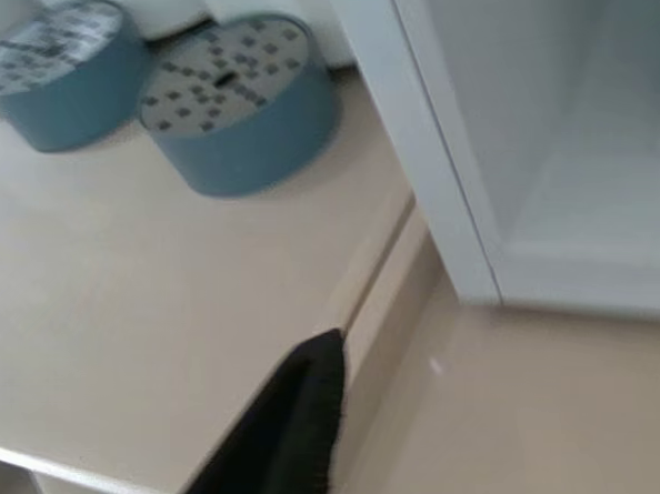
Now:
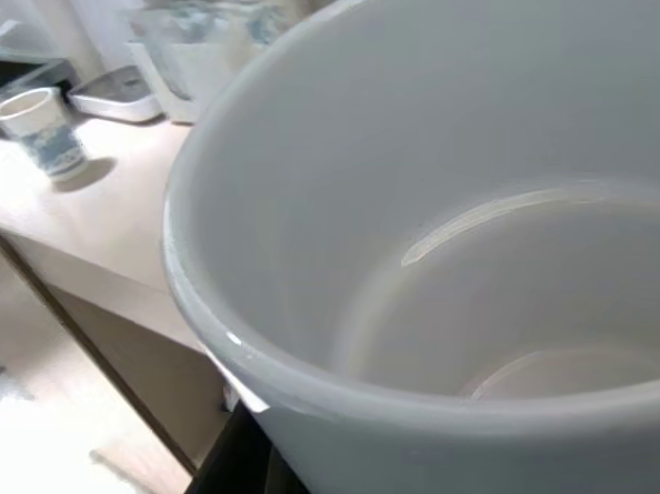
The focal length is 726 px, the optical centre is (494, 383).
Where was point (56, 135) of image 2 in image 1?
out of view
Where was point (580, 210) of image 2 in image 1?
out of view
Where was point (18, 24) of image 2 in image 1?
out of view
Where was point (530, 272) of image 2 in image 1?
out of view
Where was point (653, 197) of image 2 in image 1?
out of view
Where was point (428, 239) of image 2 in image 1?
out of view
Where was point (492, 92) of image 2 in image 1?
out of view
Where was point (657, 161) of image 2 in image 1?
out of view
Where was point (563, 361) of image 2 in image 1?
out of view
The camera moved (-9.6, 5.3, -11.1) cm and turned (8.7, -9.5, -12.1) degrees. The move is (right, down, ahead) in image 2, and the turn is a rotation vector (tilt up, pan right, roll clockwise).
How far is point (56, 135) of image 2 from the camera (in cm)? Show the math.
Match in image 1: out of view, so can't triangulate
Estimated depth ≈ 84.7 cm
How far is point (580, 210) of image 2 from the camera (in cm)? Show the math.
Match in image 1: out of view, so can't triangulate
Estimated depth ≈ 12.7 cm
